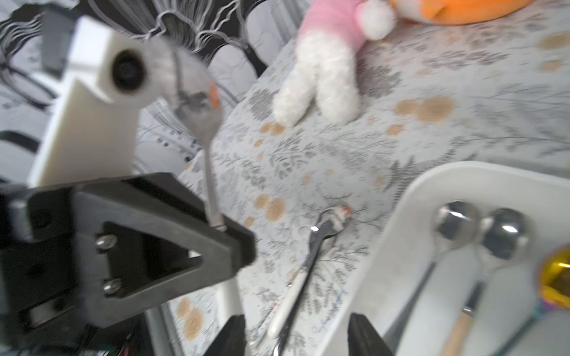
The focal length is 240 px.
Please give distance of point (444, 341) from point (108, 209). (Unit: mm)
Somewhere around 258 mm.

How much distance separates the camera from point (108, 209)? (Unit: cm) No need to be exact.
Close to 11 cm.

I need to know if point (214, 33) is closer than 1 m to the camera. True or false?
True.

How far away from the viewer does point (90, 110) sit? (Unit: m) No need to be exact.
It's about 0.13 m away.

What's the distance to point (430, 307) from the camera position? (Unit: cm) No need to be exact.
About 21 cm from the camera.

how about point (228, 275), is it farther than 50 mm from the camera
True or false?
True.

